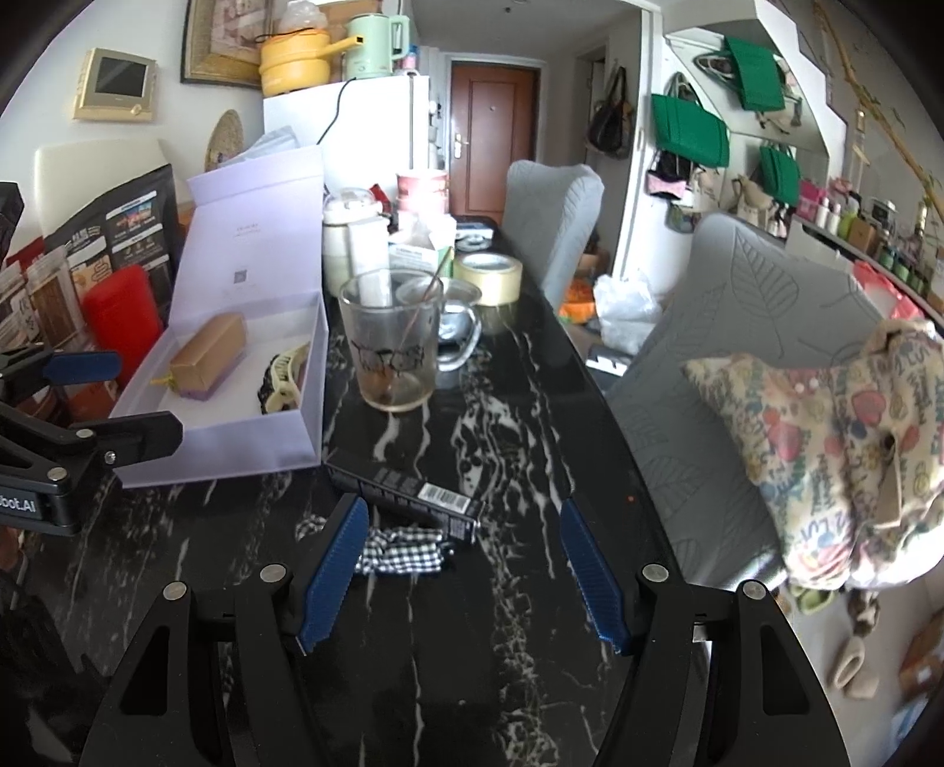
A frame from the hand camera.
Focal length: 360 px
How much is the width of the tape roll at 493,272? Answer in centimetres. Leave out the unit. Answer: 9.5
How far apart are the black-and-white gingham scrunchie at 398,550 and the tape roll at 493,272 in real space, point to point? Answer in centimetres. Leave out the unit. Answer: 38.8
